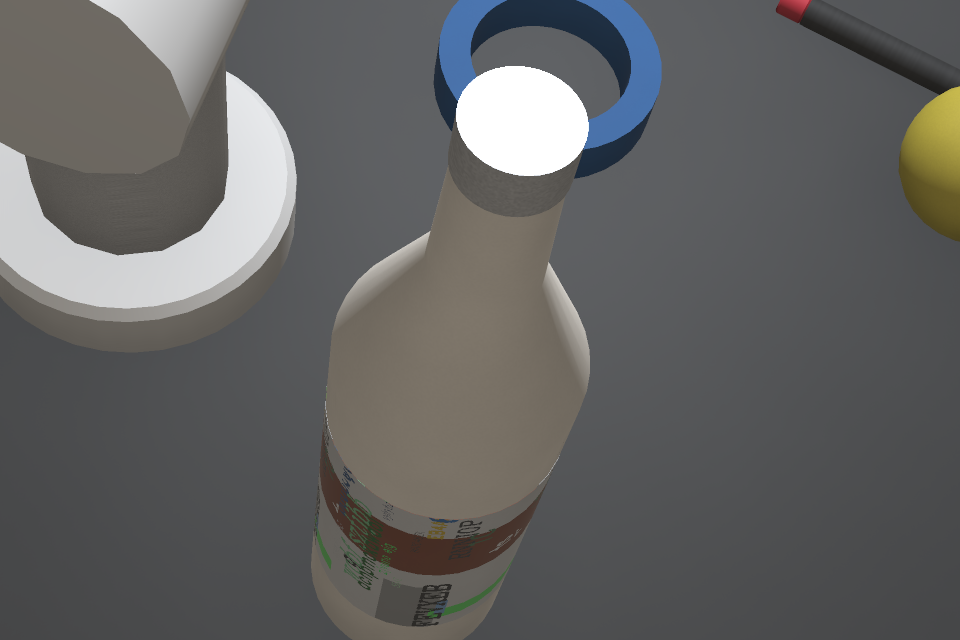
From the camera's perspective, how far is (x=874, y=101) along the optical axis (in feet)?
2.433

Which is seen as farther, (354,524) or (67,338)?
(67,338)

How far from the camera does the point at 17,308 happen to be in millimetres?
617

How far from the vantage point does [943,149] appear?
0.662m

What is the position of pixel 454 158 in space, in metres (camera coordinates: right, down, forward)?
(-0.006, -0.037, 0.340)

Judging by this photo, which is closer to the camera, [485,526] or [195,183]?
[485,526]

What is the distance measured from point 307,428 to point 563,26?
248 mm

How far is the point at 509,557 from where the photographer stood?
52.1cm

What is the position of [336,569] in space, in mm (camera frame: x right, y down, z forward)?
(-51, 89, 532)

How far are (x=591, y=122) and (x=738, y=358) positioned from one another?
0.414ft

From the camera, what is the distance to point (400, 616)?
535 millimetres

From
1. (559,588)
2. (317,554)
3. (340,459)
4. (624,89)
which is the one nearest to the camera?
(340,459)

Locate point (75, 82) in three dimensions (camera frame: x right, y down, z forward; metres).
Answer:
(-0.129, -0.076, 0.477)

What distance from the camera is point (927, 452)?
0.652 meters

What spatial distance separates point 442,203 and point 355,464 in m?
0.113

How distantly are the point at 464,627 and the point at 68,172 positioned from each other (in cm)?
22.7

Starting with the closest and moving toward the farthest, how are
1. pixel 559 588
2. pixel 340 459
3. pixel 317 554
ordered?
pixel 340 459, pixel 317 554, pixel 559 588

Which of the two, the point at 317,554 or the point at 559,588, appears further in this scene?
the point at 559,588

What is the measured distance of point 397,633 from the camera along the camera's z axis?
55.4cm

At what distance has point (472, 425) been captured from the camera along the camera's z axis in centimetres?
40.6

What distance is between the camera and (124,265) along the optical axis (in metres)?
0.605

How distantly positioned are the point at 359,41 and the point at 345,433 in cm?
32.7

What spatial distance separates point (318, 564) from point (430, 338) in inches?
7.66
